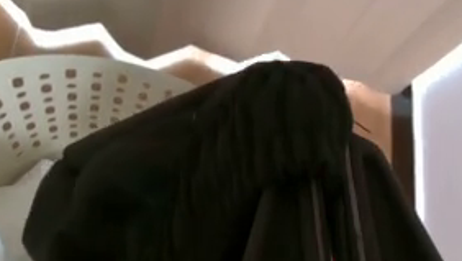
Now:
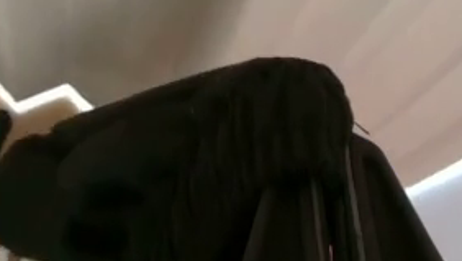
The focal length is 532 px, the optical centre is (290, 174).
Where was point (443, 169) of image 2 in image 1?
[461, 48]
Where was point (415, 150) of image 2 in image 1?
[427, 23]
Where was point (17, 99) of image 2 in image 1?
out of view
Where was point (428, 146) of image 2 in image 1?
[443, 16]
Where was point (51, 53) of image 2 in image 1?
out of view
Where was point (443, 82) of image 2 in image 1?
out of view
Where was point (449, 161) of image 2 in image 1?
out of view
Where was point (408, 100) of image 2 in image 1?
out of view
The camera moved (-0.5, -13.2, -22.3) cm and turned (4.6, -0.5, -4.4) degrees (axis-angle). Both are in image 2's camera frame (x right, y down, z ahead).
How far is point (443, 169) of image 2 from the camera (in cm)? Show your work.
In image 1: (461, 48)
Lens distortion: small
Without the rotation = (461, 48) rotated by (-4.6, 0.5, 4.4) degrees = (471, 105)
Parallax in y = 105 - 169 = -64 px
Pixels from centre = 105 - 174 = -69 px
Depth = (focal length * move down - pixels from centre * move ahead) / parallax = (532 * (-13.2) - (-69) * (-22.3)) / (-64) = (-7022.4 - 1538.7) / (-64) = -8561.1 / (-64) = 133.8 cm
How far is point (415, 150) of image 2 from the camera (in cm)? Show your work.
In image 1: (427, 23)
Lens distortion: small
Without the rotation = (427, 23) rotated by (-4.6, 0.5, 4.4) degrees = (439, 79)
Parallax in y = 79 - 150 = -71 px
Pixels from centre = 79 - 174 = -95 px
Depth = (focal length * move down - pixels from centre * move ahead) / parallax = (532 * (-13.2) - (-95) * (-22.3)) / (-71) = (-7022.4 - 2118.5) / (-71) = -9140.9 / (-71) = 128.7 cm
